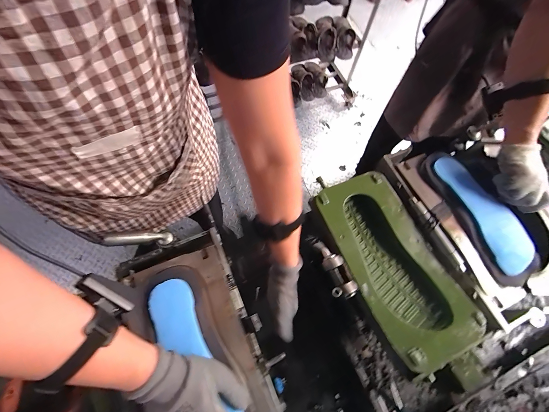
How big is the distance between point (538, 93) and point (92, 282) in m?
0.804

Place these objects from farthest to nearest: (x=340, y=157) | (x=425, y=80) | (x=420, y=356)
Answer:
(x=340, y=157) → (x=425, y=80) → (x=420, y=356)

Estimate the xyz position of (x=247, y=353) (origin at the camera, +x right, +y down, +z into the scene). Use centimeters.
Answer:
(-4.4, 24.0, 39.7)

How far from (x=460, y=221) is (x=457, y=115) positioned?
0.638 m

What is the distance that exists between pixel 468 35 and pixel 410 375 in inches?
32.45

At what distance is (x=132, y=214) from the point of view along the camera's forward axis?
0.442m

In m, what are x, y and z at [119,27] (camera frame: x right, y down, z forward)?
(-0.107, -0.122, 0.167)

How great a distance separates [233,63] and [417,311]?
504mm

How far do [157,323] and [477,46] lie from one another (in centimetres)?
101.8

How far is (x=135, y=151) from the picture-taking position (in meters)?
0.281

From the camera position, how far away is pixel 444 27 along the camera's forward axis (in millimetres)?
729

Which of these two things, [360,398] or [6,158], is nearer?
[6,158]

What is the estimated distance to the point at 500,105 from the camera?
19.25 inches

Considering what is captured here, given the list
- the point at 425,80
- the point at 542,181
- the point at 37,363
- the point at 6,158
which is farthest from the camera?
the point at 425,80

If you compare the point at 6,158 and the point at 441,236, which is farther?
the point at 441,236

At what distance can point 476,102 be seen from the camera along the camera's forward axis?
0.834 m

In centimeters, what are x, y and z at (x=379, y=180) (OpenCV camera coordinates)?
(22.8, -5.6, 53.1)

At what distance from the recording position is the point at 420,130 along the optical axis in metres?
0.967

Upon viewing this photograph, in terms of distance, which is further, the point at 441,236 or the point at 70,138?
the point at 441,236

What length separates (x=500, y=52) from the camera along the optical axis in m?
0.642

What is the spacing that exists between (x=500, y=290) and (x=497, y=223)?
12.7cm

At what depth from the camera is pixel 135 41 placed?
0.178 metres

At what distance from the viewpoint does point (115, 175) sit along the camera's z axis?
31.7 centimetres
